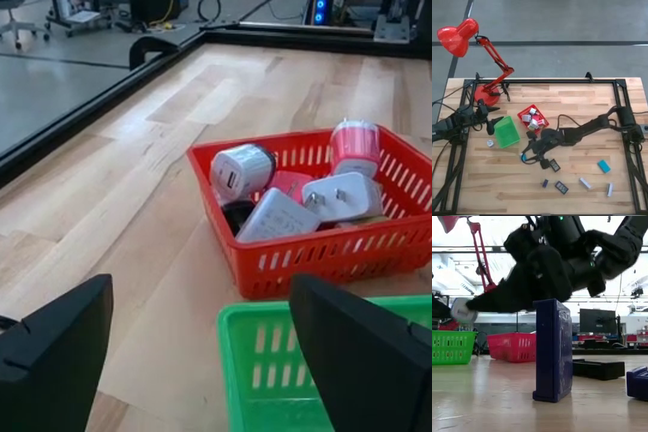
Given the spot at pixel x=144, y=109 and the red bin near x=345, y=234, return the one farther from the camera.

the spot at pixel x=144, y=109

Need depth of the spot at pixel x=369, y=178 from the camera. Roughly is fine.

26 cm

depth of the spot at pixel x=48, y=396
Roughly is fine.

6 cm

Camera distance of the spot at pixel x=84, y=238? Roughly is fine.

28 cm

Depth reading at the spot at pixel x=293, y=272? Roughly is fine.

23 cm

Of the spot at pixel x=139, y=126 and the spot at pixel x=16, y=121, which sits deeper in the scene?

the spot at pixel x=16, y=121

Find the distance between the spot at pixel x=369, y=178 and the red bin near x=345, y=234. Roughly is fine.

6 cm

